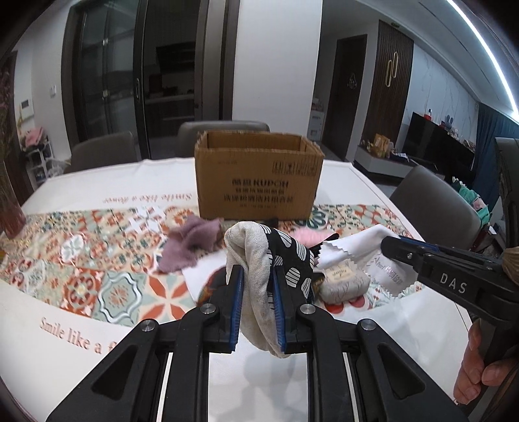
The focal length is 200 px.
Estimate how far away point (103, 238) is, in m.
0.34
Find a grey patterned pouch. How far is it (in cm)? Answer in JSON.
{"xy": [343, 282], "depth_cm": 27.5}
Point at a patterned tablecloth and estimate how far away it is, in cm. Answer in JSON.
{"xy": [97, 259], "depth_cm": 29.2}
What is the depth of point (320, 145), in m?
3.34
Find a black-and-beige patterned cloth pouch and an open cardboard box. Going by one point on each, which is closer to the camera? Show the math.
Black-and-beige patterned cloth pouch: pixel (259, 250), depth: about 10.8 cm
Open cardboard box: pixel (259, 181), depth: about 35.4 cm
Compare the depths: 10.8 < 35.4
Answer: black-and-beige patterned cloth pouch
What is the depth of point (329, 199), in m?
0.51
